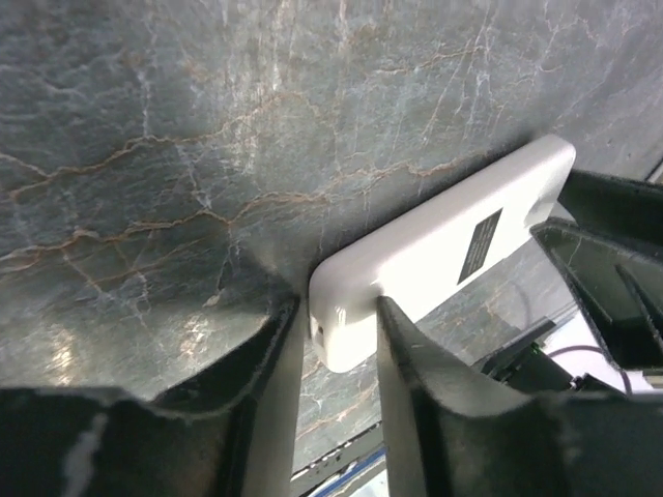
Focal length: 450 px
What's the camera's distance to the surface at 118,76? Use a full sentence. From where the picture was taken, the surface at 118,76 is about 7.3 centimeters away.
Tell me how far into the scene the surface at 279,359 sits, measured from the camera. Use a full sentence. From the viewpoint of this photo, the surface at 279,359 is 9.3 centimeters away.
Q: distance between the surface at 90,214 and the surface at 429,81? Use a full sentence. The estimated distance from the surface at 429,81 to the surface at 90,214 is 9.2 centimeters.
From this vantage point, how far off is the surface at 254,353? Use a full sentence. The range from the camera to the surface at 254,353 is 9.7 centimeters.
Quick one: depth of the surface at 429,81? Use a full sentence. Looking through the camera, the surface at 429,81 is about 12.5 centimeters away.
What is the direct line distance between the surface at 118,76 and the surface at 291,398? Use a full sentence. The estimated distance from the surface at 291,398 to the surface at 118,76 is 7.7 centimeters.
